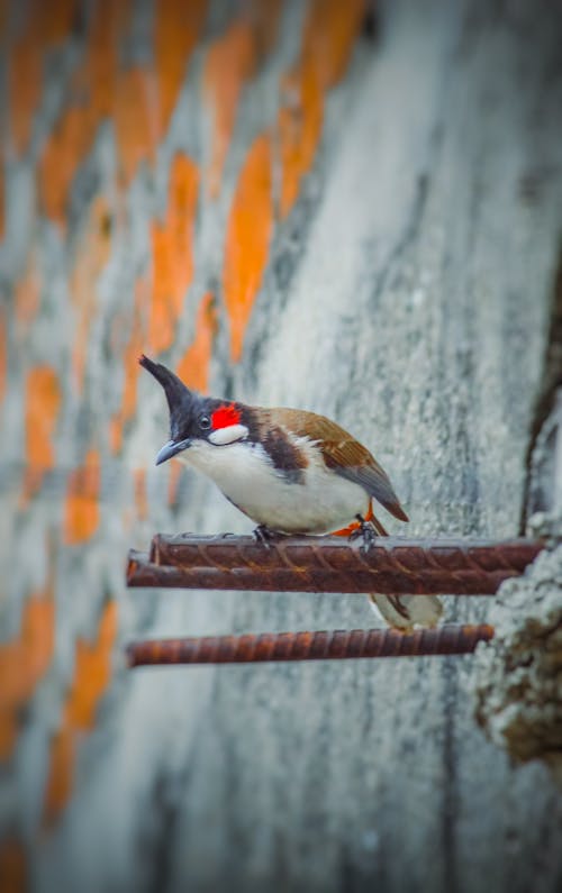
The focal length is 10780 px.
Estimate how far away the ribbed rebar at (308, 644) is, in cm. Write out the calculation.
Edges: (126, 653), (490, 640)
Real span ≈ 19.4 cm
Span in pixels = √((490 − 126)² + (653 − 640)²) = 364 px
Depth = focal length × real span / span in pixels = 10780 × 19.4 / 364 = 574.5 cm
